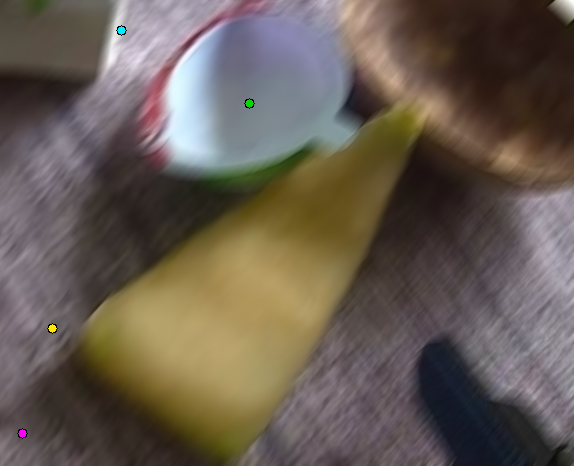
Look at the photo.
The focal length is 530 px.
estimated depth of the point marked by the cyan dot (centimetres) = 16.6
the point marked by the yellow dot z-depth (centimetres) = 12.1
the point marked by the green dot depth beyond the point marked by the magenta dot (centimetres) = 2.4
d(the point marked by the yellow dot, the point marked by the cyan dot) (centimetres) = 10.4
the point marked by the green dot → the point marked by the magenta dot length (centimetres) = 10.0
